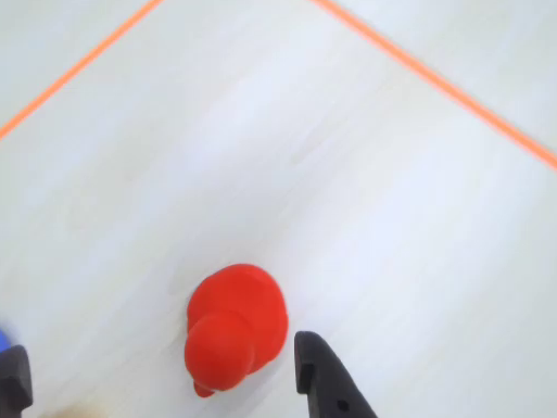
Which one is less deep in the scene, the surface at [1, 294] or the surface at [482, 100]?
surface at [1, 294]
distance the surface at [457, 376] and the surface at [1, 294]
Give it in inches.
11.0
Find the distance between the surface at [457, 376] and the camera. Give it in inches.
8.5
Any idea how far the surface at [63, 182] is from the surface at [448, 114]? Give it in inches.
11.0
what is distance between the surface at [16, 269] and the surface at [72, 5]
Give it in inches.
8.7
